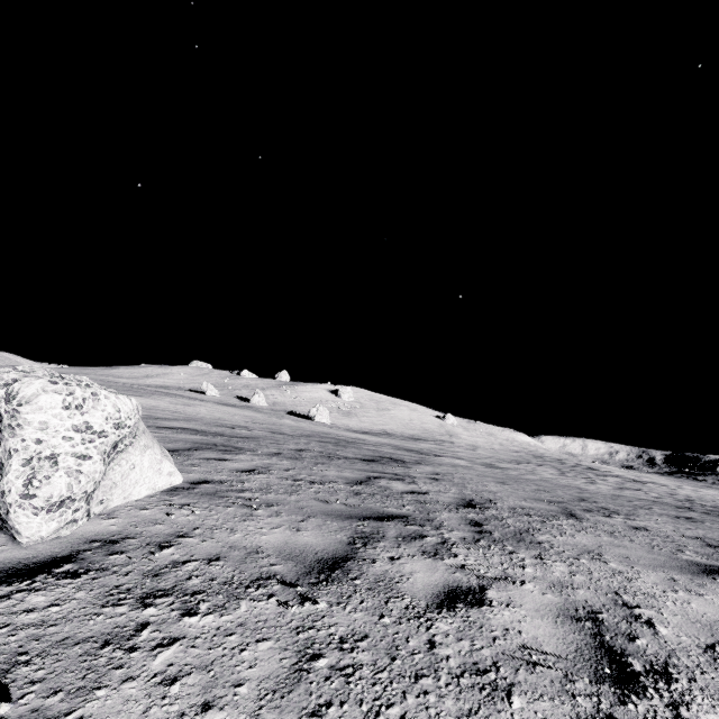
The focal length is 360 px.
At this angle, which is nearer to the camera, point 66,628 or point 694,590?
point 66,628

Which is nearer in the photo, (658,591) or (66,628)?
(66,628)

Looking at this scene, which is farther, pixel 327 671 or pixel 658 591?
pixel 658 591

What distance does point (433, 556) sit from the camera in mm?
3695

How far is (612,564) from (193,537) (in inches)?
179

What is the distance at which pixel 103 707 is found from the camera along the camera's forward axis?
5.48 feet

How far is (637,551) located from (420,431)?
55695 mm

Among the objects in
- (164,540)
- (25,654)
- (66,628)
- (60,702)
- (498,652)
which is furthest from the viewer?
(164,540)

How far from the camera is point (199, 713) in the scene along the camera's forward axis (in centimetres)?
169

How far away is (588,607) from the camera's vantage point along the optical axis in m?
3.05

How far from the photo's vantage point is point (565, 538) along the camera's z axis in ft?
16.2

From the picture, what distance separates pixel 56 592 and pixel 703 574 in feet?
21.2

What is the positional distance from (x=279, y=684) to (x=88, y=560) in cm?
201

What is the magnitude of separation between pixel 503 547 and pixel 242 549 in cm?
291

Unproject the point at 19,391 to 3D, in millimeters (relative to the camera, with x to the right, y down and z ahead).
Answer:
(-2620, 247, 2771)

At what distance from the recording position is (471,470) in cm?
1406

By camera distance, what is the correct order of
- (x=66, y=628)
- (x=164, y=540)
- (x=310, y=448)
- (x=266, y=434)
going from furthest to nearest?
(x=266, y=434)
(x=310, y=448)
(x=164, y=540)
(x=66, y=628)

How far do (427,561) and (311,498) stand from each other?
2.34 metres

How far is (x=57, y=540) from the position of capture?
313cm

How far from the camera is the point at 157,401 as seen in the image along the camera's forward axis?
72.1 feet

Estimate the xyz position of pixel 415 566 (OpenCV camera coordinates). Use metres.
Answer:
(0.53, 1.98, 3.43)

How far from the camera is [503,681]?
6.93ft

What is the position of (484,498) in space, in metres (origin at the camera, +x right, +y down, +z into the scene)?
(2.57, 2.85, 7.38)
